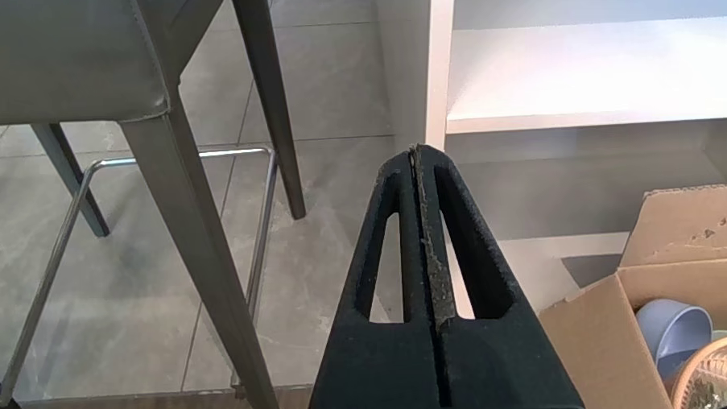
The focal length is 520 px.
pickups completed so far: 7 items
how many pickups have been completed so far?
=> 7 items
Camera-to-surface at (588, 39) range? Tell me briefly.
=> It's about 21.4 inches away.
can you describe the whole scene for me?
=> the camera looks down past a black gripper with its two fingers together. on the left is a grey seat with long slanted legs and a metal rail, standing on grey tiles. on the right are white shelves, with an open cardboard box in front holding a bluish cup-like item and an orange rounded one.
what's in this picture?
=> a black gripper points into a room with a tall grey seat on one side and white shelving with an open cardboard box on the other.
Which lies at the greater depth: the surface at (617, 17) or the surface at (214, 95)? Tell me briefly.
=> The surface at (214, 95), it's more distant.
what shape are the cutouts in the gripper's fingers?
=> long and tapered, narrower toward the tip
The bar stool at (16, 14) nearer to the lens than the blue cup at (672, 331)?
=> yes
